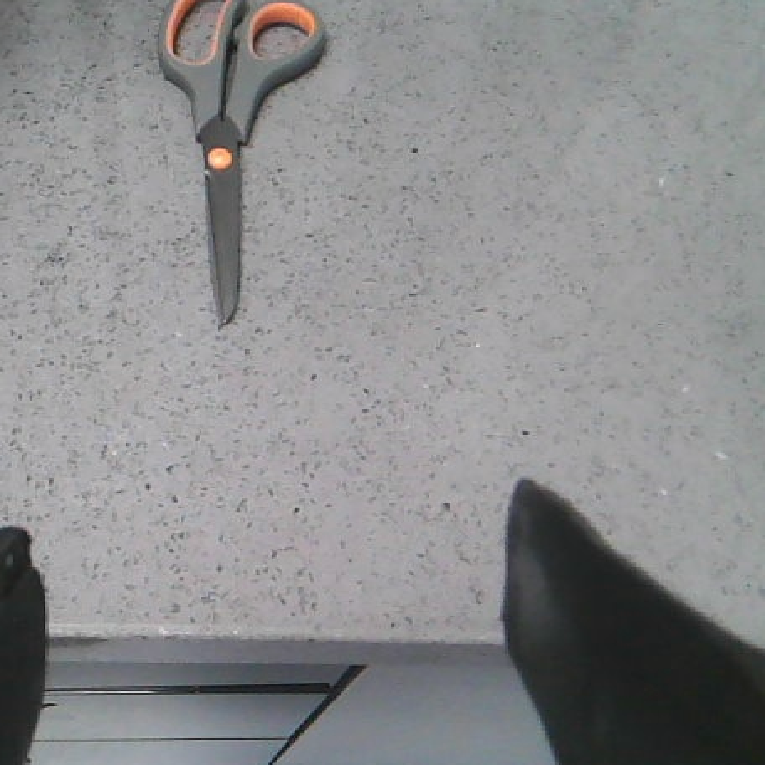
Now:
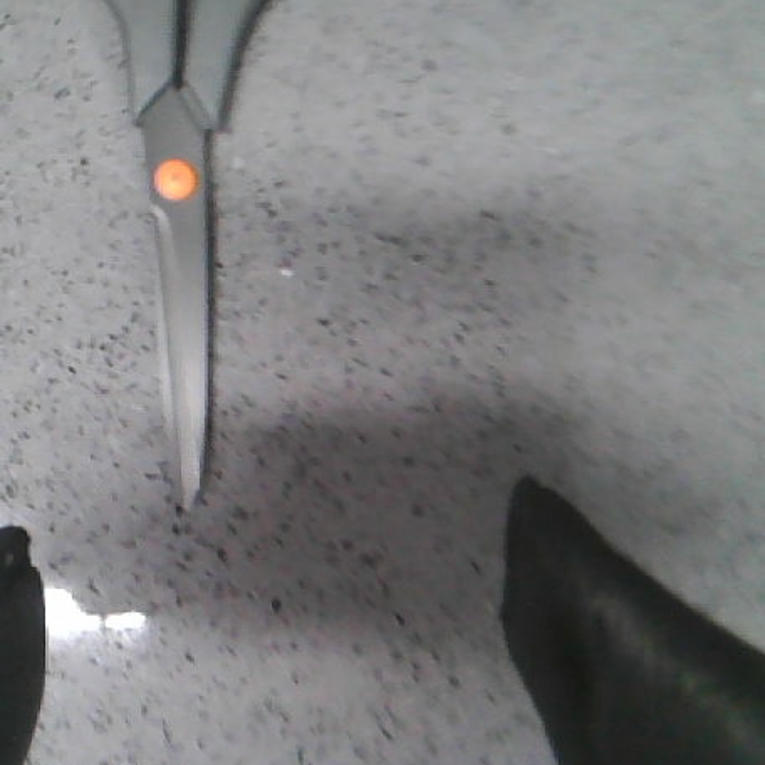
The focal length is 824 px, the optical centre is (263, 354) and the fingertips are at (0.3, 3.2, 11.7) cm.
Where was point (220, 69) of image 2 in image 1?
[247, 112]
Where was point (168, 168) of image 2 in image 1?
[215, 150]
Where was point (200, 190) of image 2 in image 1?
[235, 162]
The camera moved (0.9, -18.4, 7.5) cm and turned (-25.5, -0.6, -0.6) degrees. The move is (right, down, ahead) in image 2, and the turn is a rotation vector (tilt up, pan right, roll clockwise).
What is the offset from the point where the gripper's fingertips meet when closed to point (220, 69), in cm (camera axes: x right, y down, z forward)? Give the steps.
Match in image 1: (247, 112)
Lens distortion: small
With the camera's turn undone = (247, 112) rotated by (25.5, 0.6, 0.6) degrees = (258, -385)
Parallax in y = -385 - 69 = -454 px
Pixels from centre = -385 - 354 = -739 px
Depth = (focal length × move down - pixels from centre × move ahead) / parallax = (824 × (-18.4) - (-739) × 7.5) / (-454) = (-15161.6 - (-5542.5)) / (-454) = -9619.1 / (-454) = 21.2 cm
Right of the camera = (x - centre x) × depth / focal length = (220 - 263) × 21.2 / 824 = -1.1 cm
Down from the camera = (y - centre y) × depth / focal length = (69 - 354) × 21.2 / 824 = -7.3 cm
From the fingertips = (right, down, depth) - fingertips = (-1.1, -7.3, 21.2) - (0.3, 3.2, 11.7) = (-1.4, -10.5, 9.5) cm
If I closed now, would that point be between the fingertips? no
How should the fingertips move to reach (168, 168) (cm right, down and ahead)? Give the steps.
Match in image 1: (215, 150)
Lens distortion: small
With the camera's turn undone = (215, 150) rotated by (25.5, 0.6, 0.6) degrees = (218, -323)
Parallax in y = -323 - 168 = -491 px
Pixels from centre = -323 - 354 = -677 px
Depth = (focal length × move down - pixels from centre × move ahead) / parallax = (824 × (-18.4) - (-677) × 7.5) / (-491) = (-15161.6 - (-5077.5)) / (-491) = -10084.1 / (-491) = 20.5 cm
Right of the camera = (x - centre x) × depth / focal length = (168 - 263) × 20.5 / 824 = -2.4 cm
Down from the camera = (y - centre y) × depth / focal length = (168 - 354) × 20.5 / 824 = -4.6 cm
From the fingertips = (right, down, depth) - fingertips = (-2.4, -4.6, 20.5) - (0.3, 3.2, 11.7) = (-2.7, -7.8, 8.8) cm
If I closed now, would that point be between the fingertips? no
